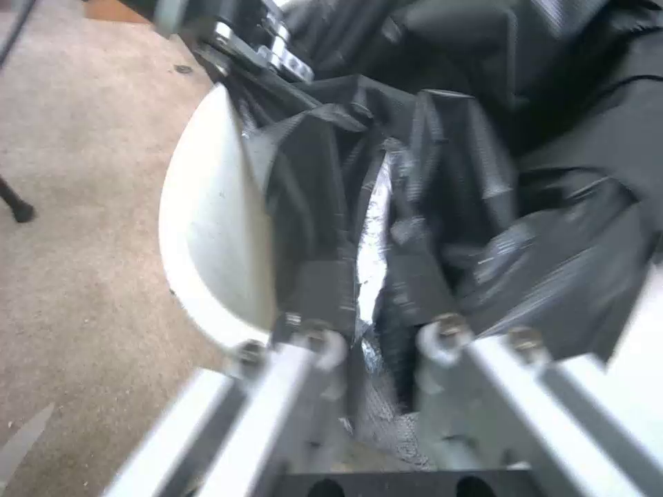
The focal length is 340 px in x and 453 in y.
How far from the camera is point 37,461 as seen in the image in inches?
17.26

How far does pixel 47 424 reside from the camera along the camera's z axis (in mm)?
465

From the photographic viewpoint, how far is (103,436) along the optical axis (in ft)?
1.56

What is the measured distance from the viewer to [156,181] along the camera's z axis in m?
0.81

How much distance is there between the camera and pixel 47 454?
0.45 meters

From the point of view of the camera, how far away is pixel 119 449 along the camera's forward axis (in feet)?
1.55

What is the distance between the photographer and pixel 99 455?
463 millimetres

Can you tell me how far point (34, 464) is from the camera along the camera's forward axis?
1.428ft

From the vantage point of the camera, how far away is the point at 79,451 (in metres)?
0.46
